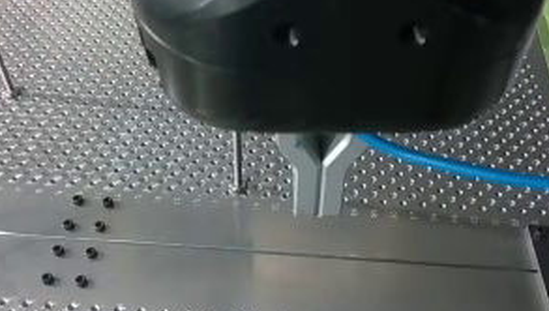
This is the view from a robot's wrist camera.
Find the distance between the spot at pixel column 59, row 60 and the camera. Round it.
I'd say 73 centimetres.
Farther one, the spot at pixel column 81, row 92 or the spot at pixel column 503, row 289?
The spot at pixel column 81, row 92.
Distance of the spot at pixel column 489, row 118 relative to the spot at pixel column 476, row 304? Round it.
Straight line: 26 centimetres.
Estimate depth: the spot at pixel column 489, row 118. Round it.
It's 68 centimetres away.
